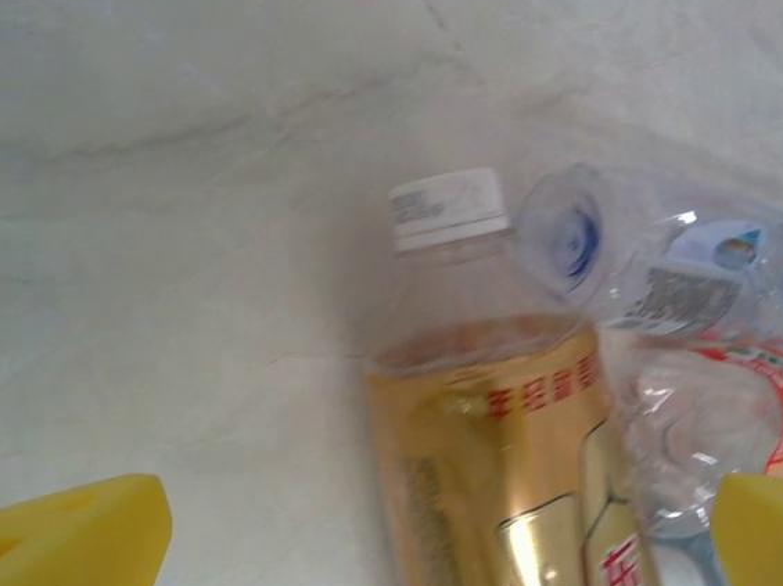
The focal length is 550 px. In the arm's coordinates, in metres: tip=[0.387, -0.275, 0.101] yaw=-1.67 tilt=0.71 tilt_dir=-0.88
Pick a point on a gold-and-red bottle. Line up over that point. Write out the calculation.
Gold-and-red bottle: pixel (500, 474)
Where the gripper would land: (300, 424)
Error right in the image ≈ 0.025 m
Error up in the image ≈ -0.003 m
Image right, in the arm's axes = (cos(yaw), sin(yaw)) = (cos(-1.67), sin(-1.67)) = (-0.099, -0.995)
Image up, in the arm's axes = (-sin(yaw), cos(yaw)) = (0.995, -0.099)
Move = error right * image right + error up * image up = 0.025 * (-0.099, -0.995) + (-0.003) * (0.995, -0.099) = (-0.005, -0.025) m
Target = tip + move = (0.387, -0.275) + (-0.005, -0.025) = (0.382, -0.300) m
Length of the move = sqrt((-0.005)^2 + (-0.025)^2) = 0.025 m
Lined up already (within 0.02 m)? 0.025 >= 0.02, so no
